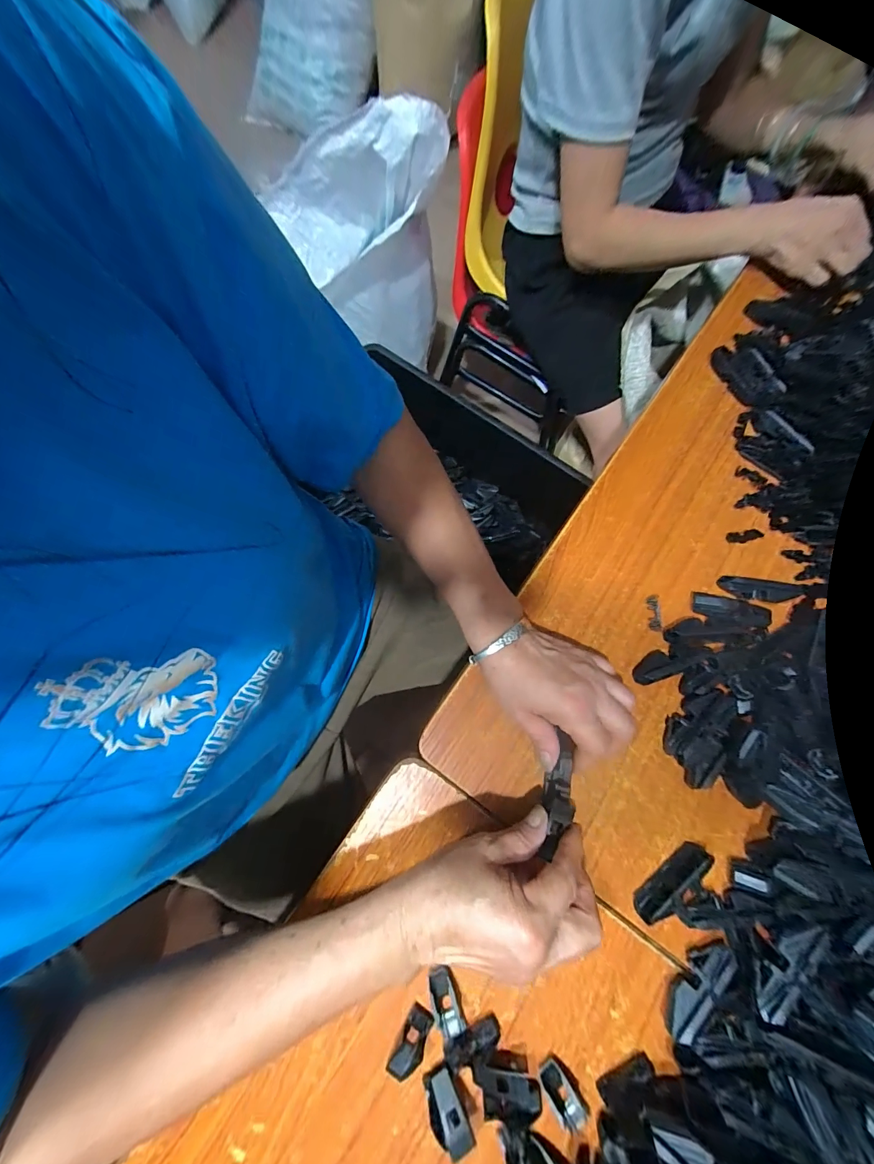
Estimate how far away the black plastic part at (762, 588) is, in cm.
36.9
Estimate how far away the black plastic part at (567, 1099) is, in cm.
26.6
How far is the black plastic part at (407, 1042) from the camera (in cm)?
27.4
